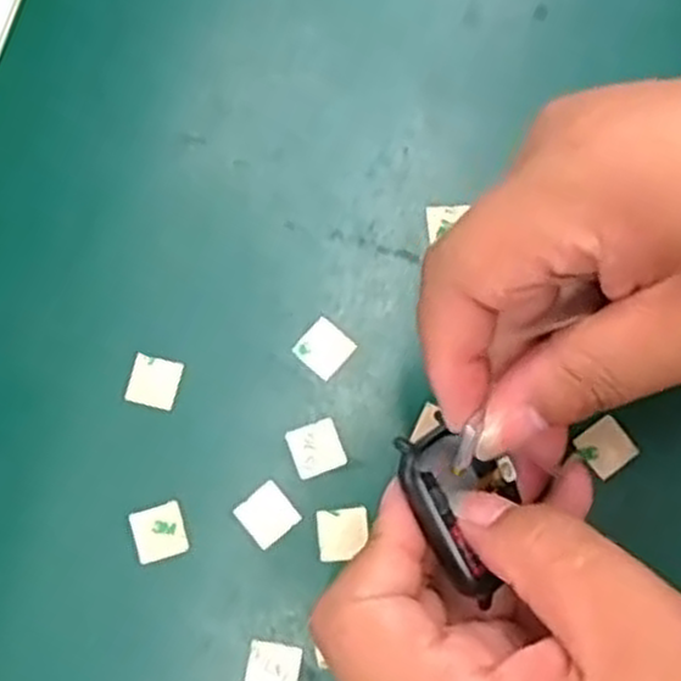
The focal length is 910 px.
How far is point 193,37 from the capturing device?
0.318 meters

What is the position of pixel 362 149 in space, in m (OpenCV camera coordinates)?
(0.007, -0.065, 0.310)

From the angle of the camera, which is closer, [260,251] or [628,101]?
[628,101]

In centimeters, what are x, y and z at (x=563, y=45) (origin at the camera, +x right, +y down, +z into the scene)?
(7.9, -10.4, 32.3)

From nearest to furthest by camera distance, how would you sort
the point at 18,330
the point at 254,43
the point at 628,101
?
the point at 628,101, the point at 18,330, the point at 254,43

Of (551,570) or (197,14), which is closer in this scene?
(551,570)

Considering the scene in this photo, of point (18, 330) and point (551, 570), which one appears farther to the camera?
point (18, 330)

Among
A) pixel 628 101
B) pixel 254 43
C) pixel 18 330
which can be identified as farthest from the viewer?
pixel 254 43

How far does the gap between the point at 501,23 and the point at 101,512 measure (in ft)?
0.707

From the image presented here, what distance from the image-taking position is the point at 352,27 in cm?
32.3

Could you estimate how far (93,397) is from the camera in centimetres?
28.7

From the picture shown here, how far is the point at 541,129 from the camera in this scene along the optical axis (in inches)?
8.32

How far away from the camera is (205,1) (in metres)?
0.320

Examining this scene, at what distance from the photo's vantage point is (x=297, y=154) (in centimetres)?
31.0

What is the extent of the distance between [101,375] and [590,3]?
215 millimetres

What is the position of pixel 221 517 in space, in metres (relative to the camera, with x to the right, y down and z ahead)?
(-0.037, 0.055, 0.280)

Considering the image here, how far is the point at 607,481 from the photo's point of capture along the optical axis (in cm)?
28.4

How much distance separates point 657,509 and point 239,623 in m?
0.133

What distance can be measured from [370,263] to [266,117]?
0.064m

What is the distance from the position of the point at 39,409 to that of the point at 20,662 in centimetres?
7.6

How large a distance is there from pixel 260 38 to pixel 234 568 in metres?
0.181

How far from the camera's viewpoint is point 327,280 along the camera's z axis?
29.8 centimetres

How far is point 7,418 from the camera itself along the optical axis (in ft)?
0.936
